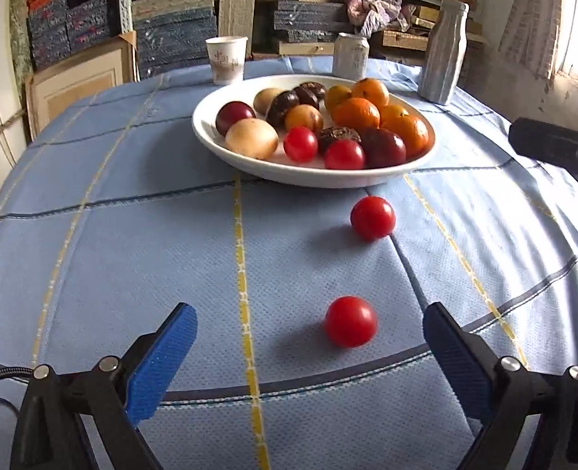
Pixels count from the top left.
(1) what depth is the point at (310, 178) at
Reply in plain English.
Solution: The camera is 18.9 centimeters from the point at (310, 178).
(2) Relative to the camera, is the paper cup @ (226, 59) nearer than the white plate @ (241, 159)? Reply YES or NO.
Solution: NO
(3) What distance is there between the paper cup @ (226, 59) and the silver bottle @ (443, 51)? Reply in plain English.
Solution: My estimate is 37.6 centimeters.
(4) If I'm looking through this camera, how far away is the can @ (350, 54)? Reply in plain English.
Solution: I'd say 41.3 centimeters.
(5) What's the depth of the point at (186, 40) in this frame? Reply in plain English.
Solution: 97.9 centimeters, roughly.
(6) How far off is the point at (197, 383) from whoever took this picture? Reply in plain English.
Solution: Roughly 12.3 centimeters.
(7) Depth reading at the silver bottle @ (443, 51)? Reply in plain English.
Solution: The camera is 34.9 centimeters from the silver bottle @ (443, 51).
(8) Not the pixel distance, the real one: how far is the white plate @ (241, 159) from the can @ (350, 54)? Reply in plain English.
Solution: I'd say 37.6 centimeters.
